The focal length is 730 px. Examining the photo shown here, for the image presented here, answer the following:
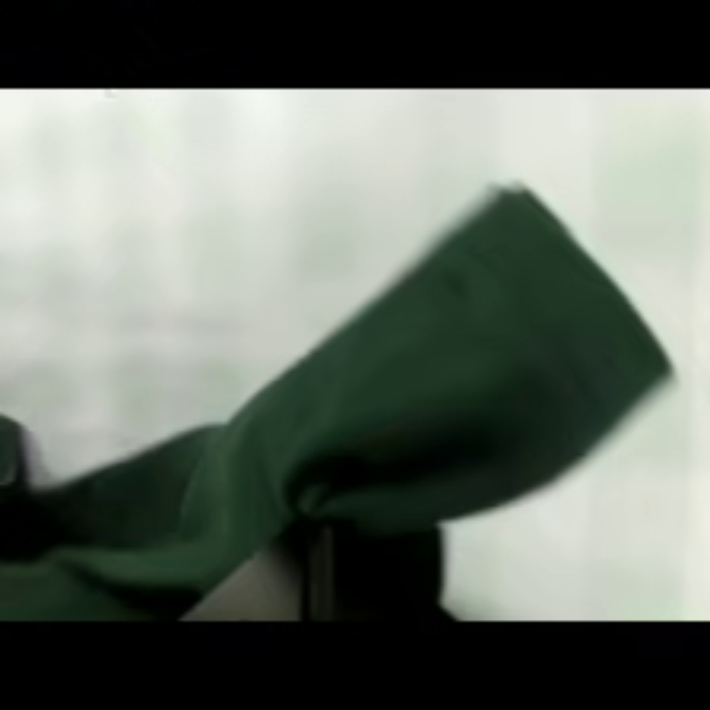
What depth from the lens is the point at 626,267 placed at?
0.282 m

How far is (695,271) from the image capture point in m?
0.270

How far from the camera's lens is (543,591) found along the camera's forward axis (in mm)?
325

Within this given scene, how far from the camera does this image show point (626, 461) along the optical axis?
0.972 feet

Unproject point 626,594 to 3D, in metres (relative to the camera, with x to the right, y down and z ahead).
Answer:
(0.132, 0.083, 0.304)

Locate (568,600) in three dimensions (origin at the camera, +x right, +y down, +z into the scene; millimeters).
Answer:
(114, 90, 318)

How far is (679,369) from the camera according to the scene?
0.916 feet

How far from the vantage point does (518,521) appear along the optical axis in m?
0.327

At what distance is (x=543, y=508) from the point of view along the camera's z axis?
320mm

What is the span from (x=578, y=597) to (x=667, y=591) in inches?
1.42

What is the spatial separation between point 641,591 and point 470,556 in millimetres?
74

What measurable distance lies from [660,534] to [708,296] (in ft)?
0.313

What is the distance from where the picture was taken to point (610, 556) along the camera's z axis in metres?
0.306

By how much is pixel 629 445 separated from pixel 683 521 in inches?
1.38

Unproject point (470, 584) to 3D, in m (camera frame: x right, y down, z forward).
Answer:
(0.077, 0.090, 0.343)

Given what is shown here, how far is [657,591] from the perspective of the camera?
0.296 metres
